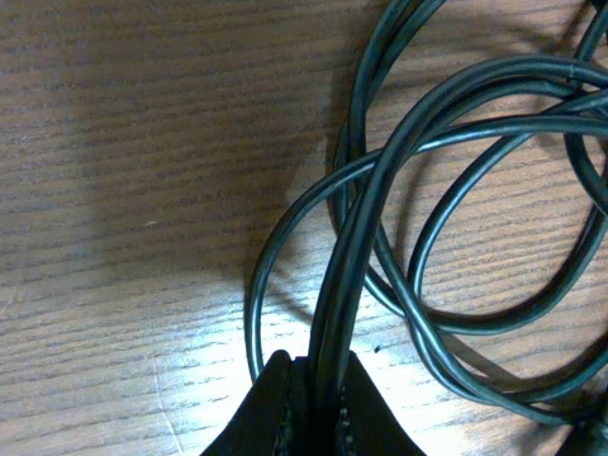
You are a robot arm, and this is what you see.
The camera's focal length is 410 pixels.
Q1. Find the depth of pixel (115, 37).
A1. 10.4 cm.

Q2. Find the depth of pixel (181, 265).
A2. 11.7 cm.

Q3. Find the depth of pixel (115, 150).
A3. 10.9 cm.

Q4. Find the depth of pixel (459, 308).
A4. 13.4 cm.

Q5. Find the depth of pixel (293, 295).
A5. 12.4 cm.

